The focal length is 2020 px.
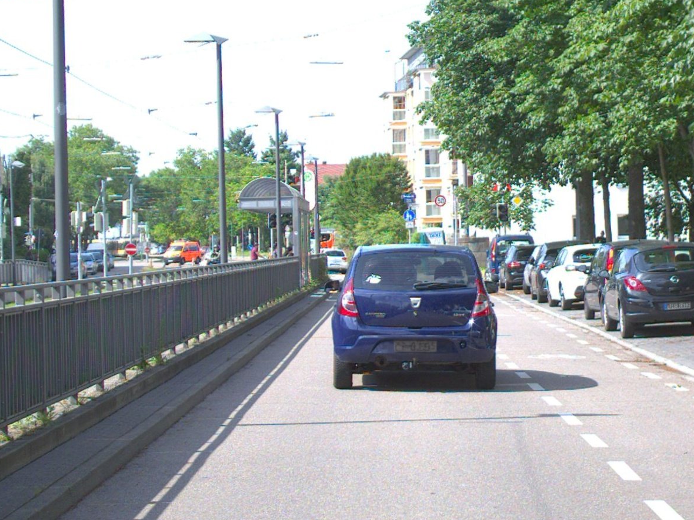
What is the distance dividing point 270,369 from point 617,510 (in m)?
12.9

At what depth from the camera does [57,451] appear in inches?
519

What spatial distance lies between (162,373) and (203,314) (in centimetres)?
465

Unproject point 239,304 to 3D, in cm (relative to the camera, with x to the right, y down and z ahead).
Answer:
(-155, 65, 2928)

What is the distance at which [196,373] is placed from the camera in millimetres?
21602

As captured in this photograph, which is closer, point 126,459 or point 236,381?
point 126,459

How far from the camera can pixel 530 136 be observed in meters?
61.0

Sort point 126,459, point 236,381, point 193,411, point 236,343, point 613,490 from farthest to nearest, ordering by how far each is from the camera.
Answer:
point 236,343 → point 236,381 → point 193,411 → point 126,459 → point 613,490

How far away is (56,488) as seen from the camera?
37.7ft

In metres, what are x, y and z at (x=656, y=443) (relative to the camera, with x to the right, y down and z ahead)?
(2.33, 1.38, 15.11)

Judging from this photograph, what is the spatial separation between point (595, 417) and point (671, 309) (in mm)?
14034

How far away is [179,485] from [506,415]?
5.75 m

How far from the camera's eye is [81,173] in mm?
16298

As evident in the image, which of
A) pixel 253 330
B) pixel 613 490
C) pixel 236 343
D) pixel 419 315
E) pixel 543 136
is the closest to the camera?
pixel 613 490

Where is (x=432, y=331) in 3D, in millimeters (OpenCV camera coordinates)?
(843, 701, 19850)

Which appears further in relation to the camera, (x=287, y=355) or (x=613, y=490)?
(x=287, y=355)

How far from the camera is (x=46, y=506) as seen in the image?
1076cm

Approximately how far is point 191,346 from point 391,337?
3.55m

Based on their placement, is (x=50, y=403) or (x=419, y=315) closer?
(x=50, y=403)

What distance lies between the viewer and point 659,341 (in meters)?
30.5

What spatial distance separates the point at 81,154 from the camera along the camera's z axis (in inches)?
642

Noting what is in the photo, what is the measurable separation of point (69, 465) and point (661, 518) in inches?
150

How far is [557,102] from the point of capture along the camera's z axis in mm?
51193
